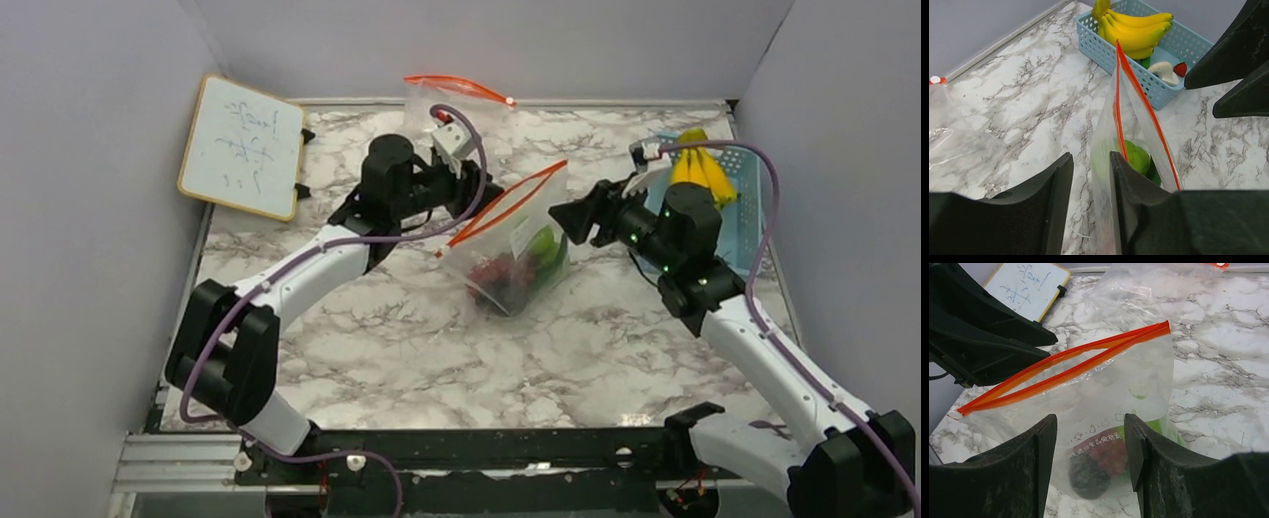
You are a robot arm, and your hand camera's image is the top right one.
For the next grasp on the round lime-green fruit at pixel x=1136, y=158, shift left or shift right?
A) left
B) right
B
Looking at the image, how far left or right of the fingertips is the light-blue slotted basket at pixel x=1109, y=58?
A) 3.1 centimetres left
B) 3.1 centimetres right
B
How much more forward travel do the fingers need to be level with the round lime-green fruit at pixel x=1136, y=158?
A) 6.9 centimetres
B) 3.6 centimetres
A
